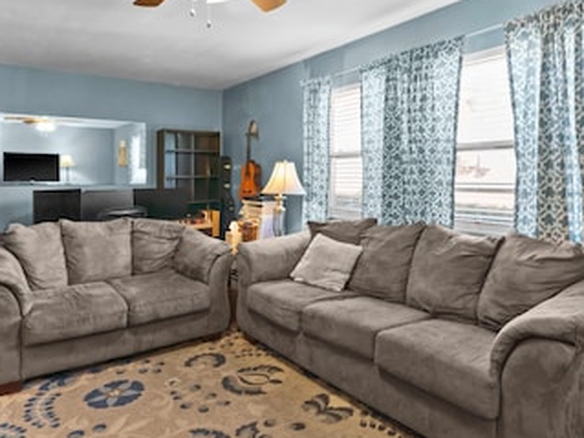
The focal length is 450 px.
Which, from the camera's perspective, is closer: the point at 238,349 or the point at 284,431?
the point at 284,431

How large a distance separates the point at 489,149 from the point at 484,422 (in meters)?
1.96

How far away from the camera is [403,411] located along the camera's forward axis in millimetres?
2344

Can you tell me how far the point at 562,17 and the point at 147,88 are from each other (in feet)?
15.1

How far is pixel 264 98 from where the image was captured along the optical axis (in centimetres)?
540

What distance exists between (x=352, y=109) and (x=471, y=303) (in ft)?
7.48

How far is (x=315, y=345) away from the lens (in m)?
2.87

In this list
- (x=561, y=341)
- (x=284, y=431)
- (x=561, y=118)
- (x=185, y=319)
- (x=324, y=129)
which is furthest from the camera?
(x=324, y=129)

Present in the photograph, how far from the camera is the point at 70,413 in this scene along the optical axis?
7.99 ft

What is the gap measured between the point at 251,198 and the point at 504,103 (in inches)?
119

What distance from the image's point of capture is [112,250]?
3645mm

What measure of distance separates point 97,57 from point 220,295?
2.93 meters

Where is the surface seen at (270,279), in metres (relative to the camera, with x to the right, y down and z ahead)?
(-0.19, 0.46, 3.55)

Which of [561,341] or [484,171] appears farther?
[484,171]

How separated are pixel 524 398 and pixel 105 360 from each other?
245cm

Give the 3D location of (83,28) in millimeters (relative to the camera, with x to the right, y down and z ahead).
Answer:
(-1786, -1623, 3704)

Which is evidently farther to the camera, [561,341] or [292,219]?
[292,219]

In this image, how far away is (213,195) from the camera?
6156mm

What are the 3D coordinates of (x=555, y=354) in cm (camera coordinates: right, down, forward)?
(99, 51, 180)

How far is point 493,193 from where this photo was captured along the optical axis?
3.31 meters

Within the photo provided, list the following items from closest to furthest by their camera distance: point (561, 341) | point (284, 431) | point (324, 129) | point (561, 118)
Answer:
point (561, 341)
point (284, 431)
point (561, 118)
point (324, 129)

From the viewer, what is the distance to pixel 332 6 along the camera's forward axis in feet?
11.1

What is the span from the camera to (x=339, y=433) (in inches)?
91.8
